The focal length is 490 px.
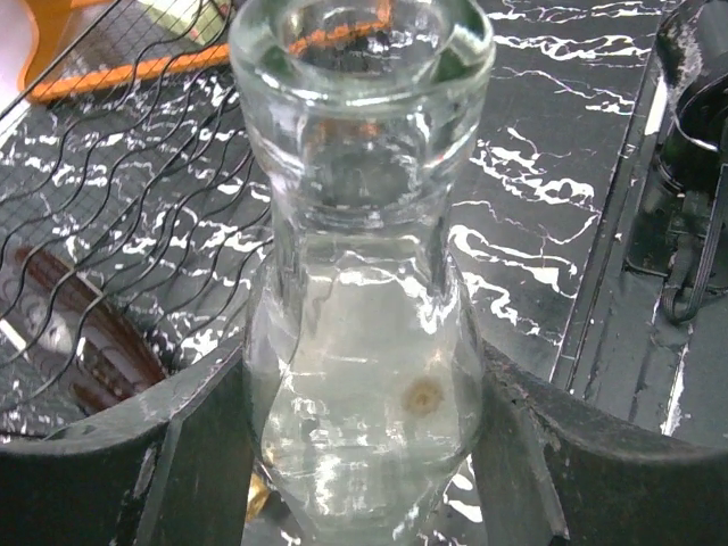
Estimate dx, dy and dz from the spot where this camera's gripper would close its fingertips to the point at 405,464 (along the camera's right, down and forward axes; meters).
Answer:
(0.009, 0.021, -0.046)

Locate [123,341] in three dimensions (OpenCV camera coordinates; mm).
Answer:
(-191, 55, 391)

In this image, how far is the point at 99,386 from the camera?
36.5 centimetres

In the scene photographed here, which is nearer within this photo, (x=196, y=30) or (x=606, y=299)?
(x=606, y=299)

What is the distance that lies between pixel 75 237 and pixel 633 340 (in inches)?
21.11

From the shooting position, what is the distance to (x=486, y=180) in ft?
1.382

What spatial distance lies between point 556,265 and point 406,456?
1.012 ft

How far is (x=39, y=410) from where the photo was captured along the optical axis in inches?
17.51

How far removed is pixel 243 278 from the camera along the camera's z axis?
445 millimetres

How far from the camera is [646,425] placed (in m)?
0.315

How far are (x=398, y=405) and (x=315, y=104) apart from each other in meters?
0.060

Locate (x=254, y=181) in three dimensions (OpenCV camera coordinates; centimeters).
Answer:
(-10.8, -9.1, 49.0)

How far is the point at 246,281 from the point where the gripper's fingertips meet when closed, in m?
0.312

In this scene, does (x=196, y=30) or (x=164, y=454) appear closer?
(x=164, y=454)

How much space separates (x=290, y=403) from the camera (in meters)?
0.102

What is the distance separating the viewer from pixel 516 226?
396 millimetres

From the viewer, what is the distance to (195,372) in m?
0.104

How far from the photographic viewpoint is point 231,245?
465mm

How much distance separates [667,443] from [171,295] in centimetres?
45.1

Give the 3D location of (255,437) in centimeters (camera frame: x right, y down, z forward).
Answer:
(-2.5, 3.8, 11.3)

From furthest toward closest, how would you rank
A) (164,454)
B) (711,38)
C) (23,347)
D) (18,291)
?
(18,291)
(23,347)
(711,38)
(164,454)

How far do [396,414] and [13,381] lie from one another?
0.505m

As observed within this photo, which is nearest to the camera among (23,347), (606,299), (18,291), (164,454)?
(164,454)

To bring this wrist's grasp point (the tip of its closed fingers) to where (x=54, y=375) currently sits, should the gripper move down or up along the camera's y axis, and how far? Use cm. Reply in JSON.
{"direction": "down", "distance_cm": 6.1}

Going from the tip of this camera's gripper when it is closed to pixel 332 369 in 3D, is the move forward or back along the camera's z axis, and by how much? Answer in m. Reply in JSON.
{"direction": "back", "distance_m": 0.050}

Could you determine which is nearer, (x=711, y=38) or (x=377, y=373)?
(x=377, y=373)

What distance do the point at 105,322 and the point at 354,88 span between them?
391 millimetres
